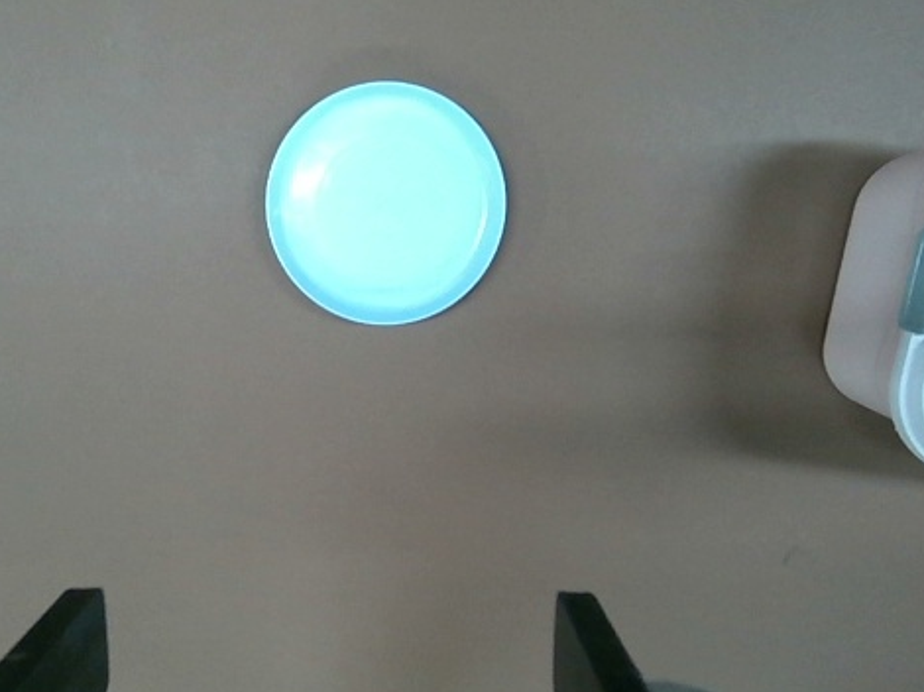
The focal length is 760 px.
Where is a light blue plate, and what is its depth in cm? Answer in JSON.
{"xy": [386, 191], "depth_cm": 59.8}
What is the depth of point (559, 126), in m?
0.595
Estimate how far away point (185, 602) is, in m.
0.663
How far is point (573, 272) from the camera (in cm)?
61.2
